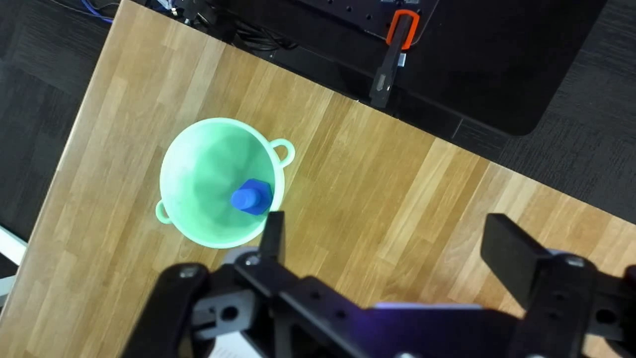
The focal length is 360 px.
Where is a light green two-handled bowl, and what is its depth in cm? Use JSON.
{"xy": [221, 154], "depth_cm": 48.9}
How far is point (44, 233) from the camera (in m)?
0.563
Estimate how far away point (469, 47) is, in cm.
42.2
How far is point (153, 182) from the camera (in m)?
0.522
